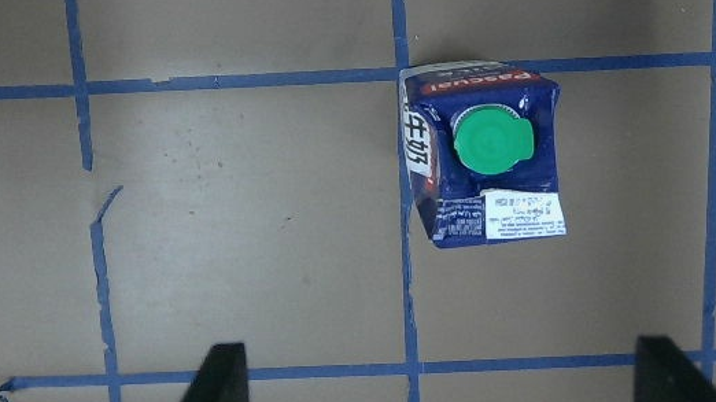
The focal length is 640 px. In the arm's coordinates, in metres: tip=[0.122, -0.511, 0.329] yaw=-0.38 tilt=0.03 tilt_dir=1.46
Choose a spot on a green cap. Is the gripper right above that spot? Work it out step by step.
Green cap: pixel (491, 137)
Spot straight below the gripper: (415, 199)
Error right in the picture ≈ 0.035 m
Error up in the picture ≈ 0.040 m
Picture right, in the arm's axes = (cos(yaw), sin(yaw)) = (cos(-0.38), sin(-0.38)) = (0.929, -0.371)
Picture up, in the arm's axes = (-sin(yaw), cos(yaw)) = (0.371, 0.929)
Move = error right × picture right + error up × picture up = 0.035 × (0.929, -0.371) + 0.040 × (0.371, 0.929) = (0.047, 0.024) m
Goal = tip + move = (0.122, -0.511) + (0.047, 0.024) = (0.169, -0.487) m
Length of the move = √(0.047² + 0.024²) = 0.053 m
Lined up (within 0.02 m)? 0.053 ≥ 0.02, so no
